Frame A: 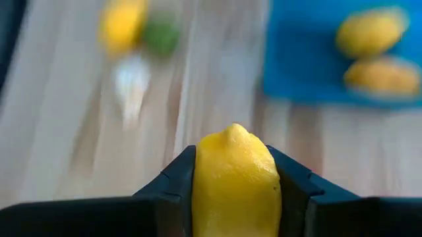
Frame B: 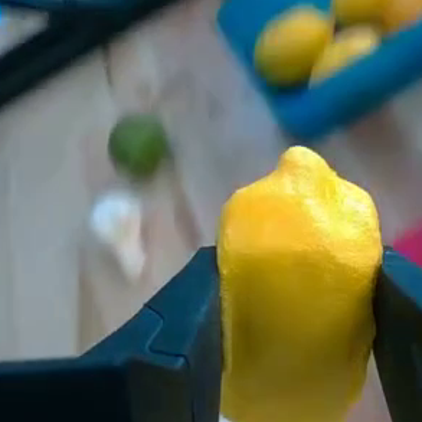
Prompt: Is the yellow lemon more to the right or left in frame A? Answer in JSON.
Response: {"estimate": "right"}

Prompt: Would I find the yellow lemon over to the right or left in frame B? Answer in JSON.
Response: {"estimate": "right"}

